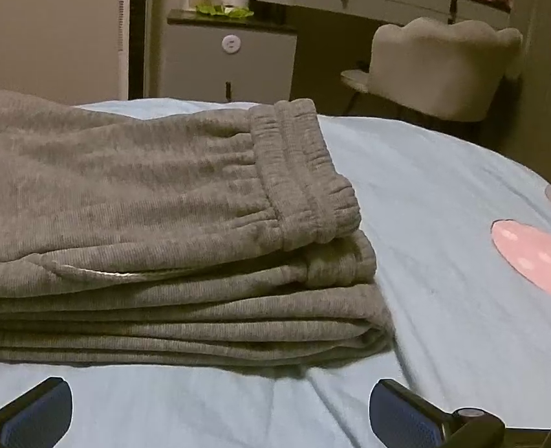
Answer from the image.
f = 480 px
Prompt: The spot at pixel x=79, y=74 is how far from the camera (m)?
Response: That's 1.732 meters.

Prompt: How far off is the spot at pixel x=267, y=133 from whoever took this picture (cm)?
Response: Estimated at 34.1 centimeters.

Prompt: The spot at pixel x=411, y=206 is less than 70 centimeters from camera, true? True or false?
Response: true

